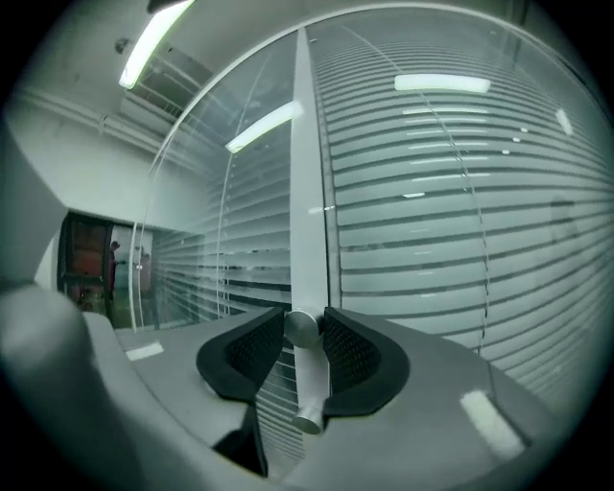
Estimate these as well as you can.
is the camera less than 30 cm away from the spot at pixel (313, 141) yes
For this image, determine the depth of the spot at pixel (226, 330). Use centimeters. 6.7 cm
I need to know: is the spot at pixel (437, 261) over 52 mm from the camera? yes
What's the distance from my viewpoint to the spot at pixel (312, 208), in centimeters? 12.2 cm
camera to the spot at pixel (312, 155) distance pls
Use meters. 0.130 m
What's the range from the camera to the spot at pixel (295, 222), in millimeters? 127 mm
